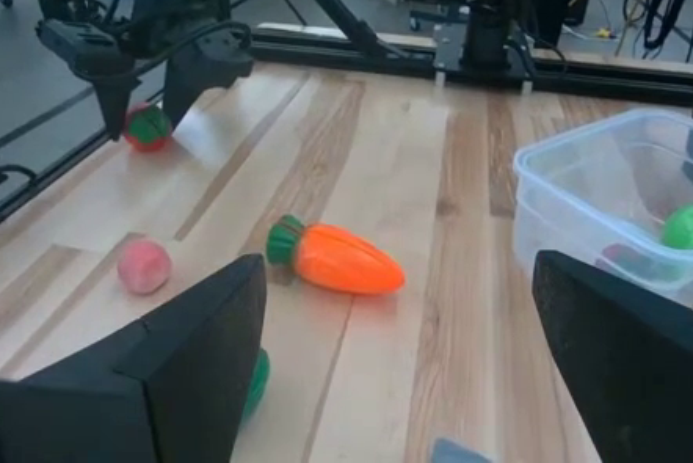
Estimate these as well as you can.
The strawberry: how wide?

3.8 centimeters

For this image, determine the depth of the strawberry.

46.3 centimeters

